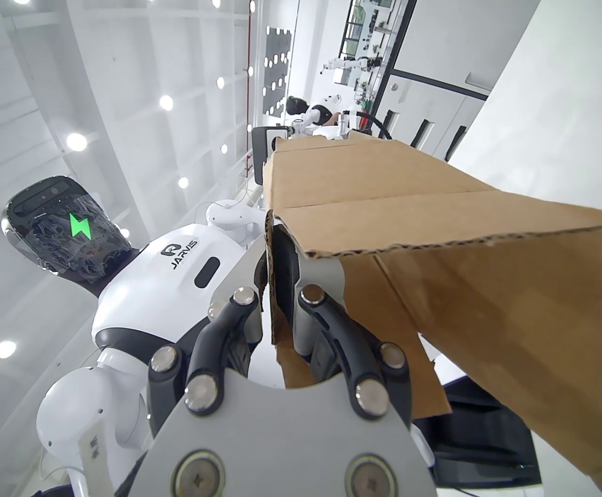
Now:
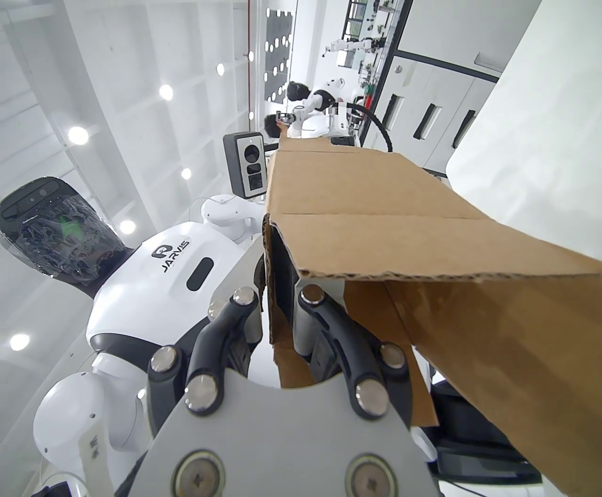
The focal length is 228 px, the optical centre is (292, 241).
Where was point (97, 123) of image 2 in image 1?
[96, 130]
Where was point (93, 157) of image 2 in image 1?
[91, 164]
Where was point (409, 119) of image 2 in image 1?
[404, 133]
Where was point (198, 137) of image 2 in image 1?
[196, 147]
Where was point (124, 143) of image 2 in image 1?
[123, 151]
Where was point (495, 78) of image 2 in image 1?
[485, 96]
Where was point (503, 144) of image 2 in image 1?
[492, 155]
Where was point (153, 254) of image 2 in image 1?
[162, 252]
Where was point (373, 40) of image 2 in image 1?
[369, 59]
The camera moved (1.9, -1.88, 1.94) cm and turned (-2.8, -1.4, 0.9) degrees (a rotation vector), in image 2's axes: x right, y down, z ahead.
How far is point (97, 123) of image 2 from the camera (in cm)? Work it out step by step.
Match in image 1: (96, 130)
Lens distortion: too large to triangulate
Estimated depth ≈ 302.8 cm
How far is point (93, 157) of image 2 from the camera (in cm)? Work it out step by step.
Match in image 1: (91, 164)
Lens distortion: too large to triangulate
Estimated depth ≈ 316.9 cm
